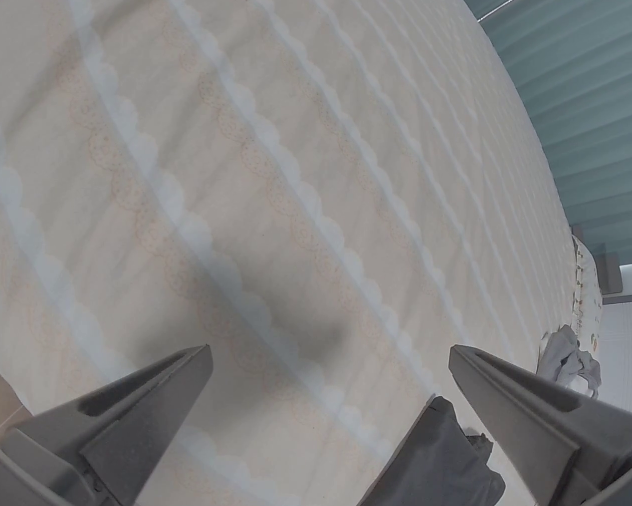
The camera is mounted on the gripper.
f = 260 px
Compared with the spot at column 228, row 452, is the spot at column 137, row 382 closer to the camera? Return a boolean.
true

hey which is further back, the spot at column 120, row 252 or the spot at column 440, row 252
the spot at column 440, row 252

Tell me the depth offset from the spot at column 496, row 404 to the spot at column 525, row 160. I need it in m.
0.494 m

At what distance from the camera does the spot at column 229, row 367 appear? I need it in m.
0.139 m

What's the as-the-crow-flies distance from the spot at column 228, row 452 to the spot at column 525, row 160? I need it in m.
0.839 m

